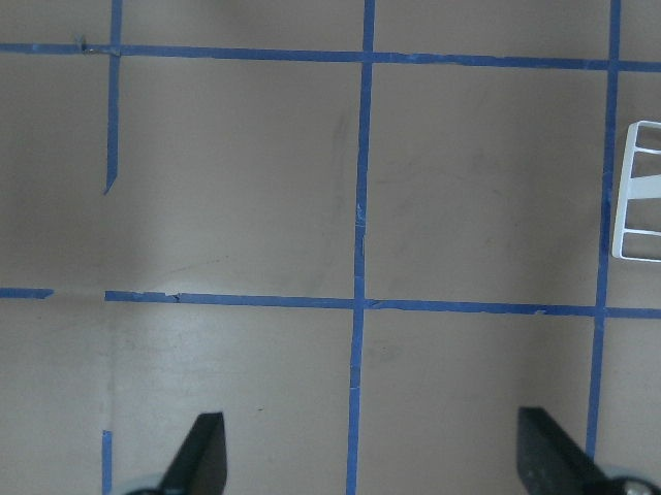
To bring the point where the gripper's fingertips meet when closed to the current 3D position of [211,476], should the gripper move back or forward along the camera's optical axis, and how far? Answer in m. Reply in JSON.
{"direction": "back", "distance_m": 0.031}

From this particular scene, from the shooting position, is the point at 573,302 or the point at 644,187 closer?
the point at 644,187

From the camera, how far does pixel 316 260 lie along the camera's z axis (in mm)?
473

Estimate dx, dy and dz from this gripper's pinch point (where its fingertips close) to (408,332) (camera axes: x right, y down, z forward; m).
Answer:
(0.063, 0.027, 0.316)

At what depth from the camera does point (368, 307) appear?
0.475 m

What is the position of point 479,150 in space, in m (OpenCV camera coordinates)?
(0.143, -0.095, 0.467)

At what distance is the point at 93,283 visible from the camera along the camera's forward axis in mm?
474

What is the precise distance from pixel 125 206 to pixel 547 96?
425mm

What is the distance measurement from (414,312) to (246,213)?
0.631 feet

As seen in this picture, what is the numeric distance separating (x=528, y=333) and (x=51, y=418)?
484 mm

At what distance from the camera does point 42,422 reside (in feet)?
1.575

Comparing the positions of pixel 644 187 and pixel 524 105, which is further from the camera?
pixel 524 105

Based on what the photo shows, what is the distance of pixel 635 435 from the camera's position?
479 mm

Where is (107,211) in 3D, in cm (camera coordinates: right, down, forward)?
(-22.0, -3.5, 47.1)

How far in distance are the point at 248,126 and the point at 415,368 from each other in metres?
0.290

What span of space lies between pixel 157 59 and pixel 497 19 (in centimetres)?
33.0

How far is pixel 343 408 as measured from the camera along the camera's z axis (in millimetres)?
480

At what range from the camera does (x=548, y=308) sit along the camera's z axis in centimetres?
47.4

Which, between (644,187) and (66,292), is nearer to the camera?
(644,187)

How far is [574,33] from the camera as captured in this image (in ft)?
1.515

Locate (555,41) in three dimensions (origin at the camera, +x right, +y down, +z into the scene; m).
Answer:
(0.215, -0.199, 0.462)

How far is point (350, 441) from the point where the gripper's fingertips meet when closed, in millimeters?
349

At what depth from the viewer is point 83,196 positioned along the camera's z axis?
0.470 metres

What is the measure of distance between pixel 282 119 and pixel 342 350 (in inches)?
9.23

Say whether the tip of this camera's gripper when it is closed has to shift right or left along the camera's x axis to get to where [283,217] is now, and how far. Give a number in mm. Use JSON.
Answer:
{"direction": "left", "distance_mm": 60}
